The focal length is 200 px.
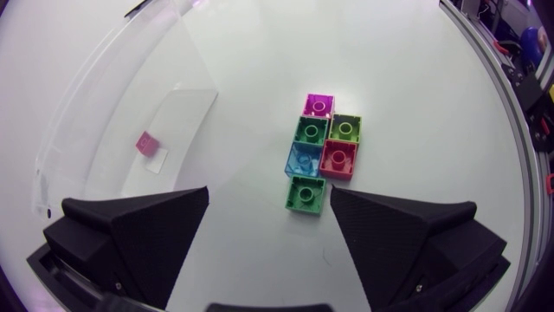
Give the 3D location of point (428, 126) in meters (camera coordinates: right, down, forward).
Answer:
(0.189, -0.018, 0.177)

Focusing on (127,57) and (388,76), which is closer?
(127,57)

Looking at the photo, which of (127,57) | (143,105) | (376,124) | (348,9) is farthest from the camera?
(348,9)

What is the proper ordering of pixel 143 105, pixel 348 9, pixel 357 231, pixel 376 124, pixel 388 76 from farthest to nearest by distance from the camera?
pixel 348 9 → pixel 388 76 → pixel 376 124 → pixel 143 105 → pixel 357 231

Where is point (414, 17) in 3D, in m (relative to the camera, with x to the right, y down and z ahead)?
(0.306, -0.260, 0.265)

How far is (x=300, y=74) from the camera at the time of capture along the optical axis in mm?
267

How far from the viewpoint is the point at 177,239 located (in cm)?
6.6

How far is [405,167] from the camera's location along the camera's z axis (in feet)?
0.55

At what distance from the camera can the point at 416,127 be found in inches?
7.12

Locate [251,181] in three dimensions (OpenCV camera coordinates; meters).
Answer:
(-0.019, 0.045, 0.215)

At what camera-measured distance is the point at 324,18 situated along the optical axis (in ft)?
1.06

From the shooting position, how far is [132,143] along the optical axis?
6.59 inches

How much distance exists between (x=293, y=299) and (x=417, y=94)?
0.28 metres

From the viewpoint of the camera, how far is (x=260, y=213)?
195mm

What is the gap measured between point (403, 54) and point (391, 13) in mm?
149

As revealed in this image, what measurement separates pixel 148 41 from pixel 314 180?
0.700 ft

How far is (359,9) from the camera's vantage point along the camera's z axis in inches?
12.42

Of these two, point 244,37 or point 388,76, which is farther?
point 244,37

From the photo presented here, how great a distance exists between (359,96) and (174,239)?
0.24 meters

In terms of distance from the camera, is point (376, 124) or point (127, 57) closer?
point (127, 57)

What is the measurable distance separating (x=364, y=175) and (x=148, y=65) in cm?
24.9

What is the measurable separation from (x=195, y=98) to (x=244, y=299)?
0.842ft

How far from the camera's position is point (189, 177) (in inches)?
9.52
